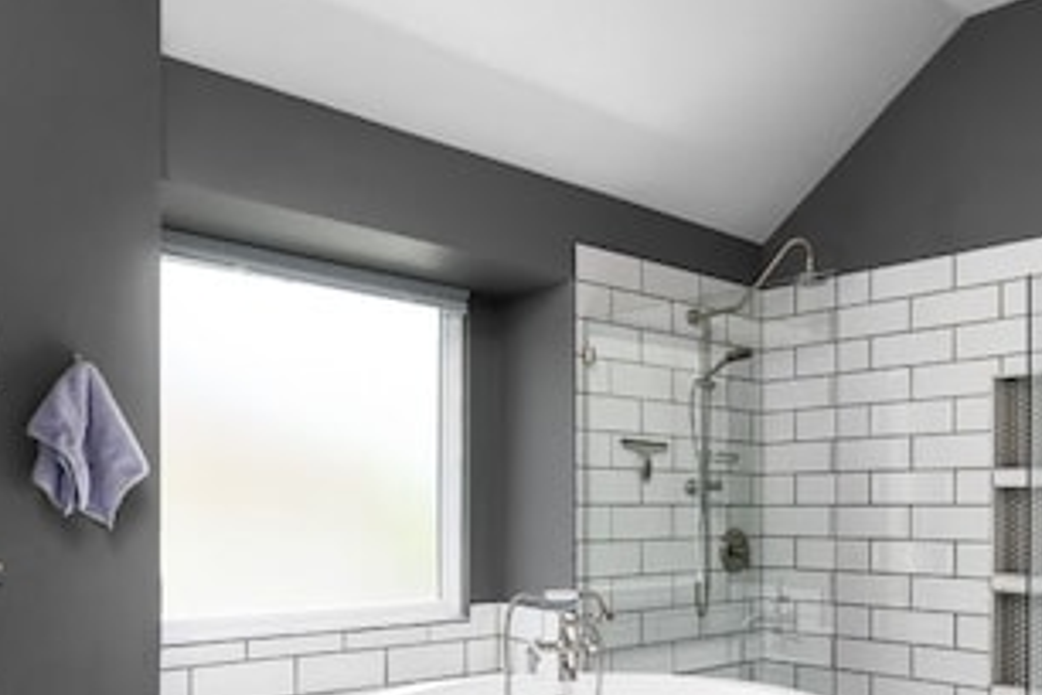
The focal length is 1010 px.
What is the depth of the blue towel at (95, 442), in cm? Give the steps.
Edges: (107, 379), (34, 488)
Actual span ≈ 28.4 cm
Apparent span = √((107 − 34)² + (488 − 379)²) = 131 px
Depth = focal length × actual span / apparent span = 1010 × 28.4 / 131 = 219.0 cm
